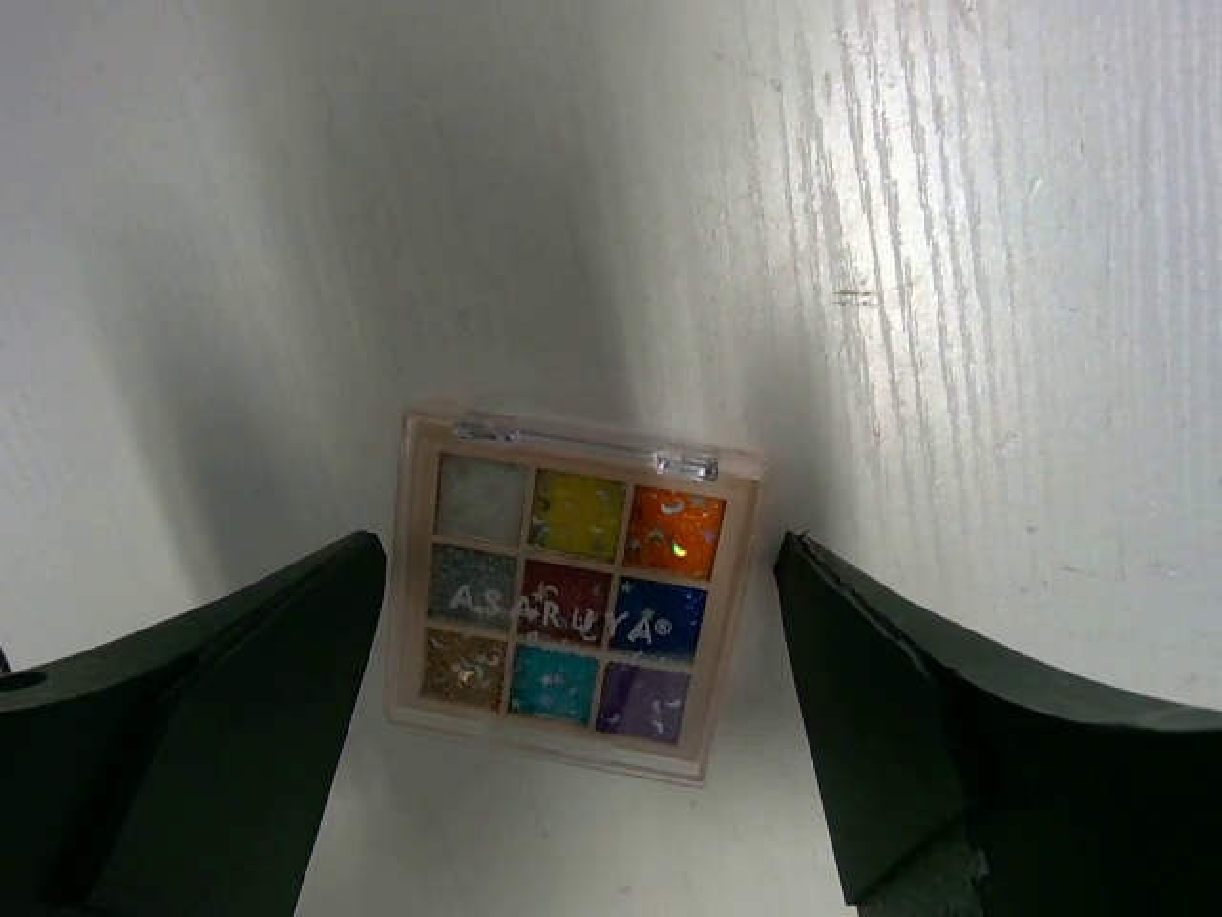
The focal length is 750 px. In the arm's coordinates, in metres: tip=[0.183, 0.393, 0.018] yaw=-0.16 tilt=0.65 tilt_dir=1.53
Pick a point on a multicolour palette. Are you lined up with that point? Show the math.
Multicolour palette: at (569, 562)
Going straight down, the gripper lands at: (580, 551)
Gap right in the image ~ -0.003 m
Gap up in the image ~ -0.002 m
Image right, in the arm's axes = (cos(yaw), sin(yaw)) = (cos(-0.16), sin(-0.16)) = (0.987, -0.159)
Image up, in the arm's axes = (-sin(yaw), cos(yaw)) = (0.159, 0.987)
Move = gap right * image right + gap up * image up = -0.003 * (0.987, -0.159) + (-0.002) * (0.159, 0.987) = (-0.003, -0.001) m
Goal = tip + move = (0.183, 0.393) + (-0.003, -0.001) = (0.180, 0.392) m
Length of the move = sqrt((-0.003)**2 + (-0.001)**2) = 0.003 m
Lined up (within 0.02 m)? 0.003 < 0.02, so yes
